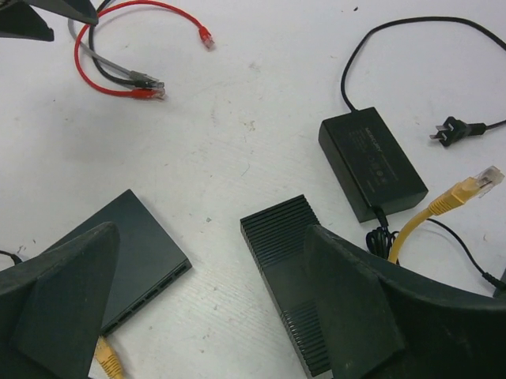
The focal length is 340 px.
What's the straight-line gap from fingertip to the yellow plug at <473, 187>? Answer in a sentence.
The gap from the gripper tips to the yellow plug at <473, 187> is around 14.8 cm.
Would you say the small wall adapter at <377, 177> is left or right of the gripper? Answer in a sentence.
To line up with the small wall adapter at <377, 177>, the gripper must shift right.
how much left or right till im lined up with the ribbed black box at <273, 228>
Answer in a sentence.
To be in line with the ribbed black box at <273, 228>, the fingertips should slide 5.3 cm to the right.
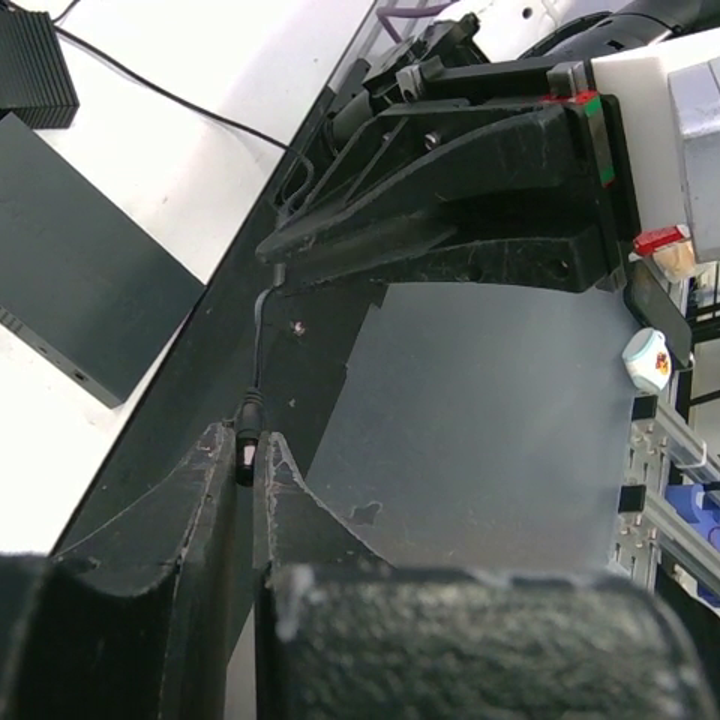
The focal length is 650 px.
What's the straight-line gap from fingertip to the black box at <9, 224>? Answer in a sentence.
The gap from the gripper tips to the black box at <9, 224> is around 27.8 cm.
